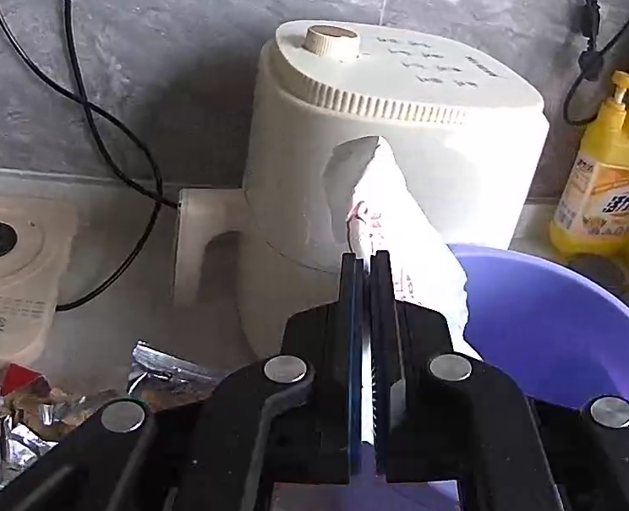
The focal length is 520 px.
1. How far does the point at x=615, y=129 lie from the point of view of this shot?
508mm
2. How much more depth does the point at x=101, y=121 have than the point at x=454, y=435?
419mm
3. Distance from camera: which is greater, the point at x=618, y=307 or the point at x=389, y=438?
the point at x=618, y=307
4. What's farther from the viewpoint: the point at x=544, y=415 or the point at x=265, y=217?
the point at x=265, y=217
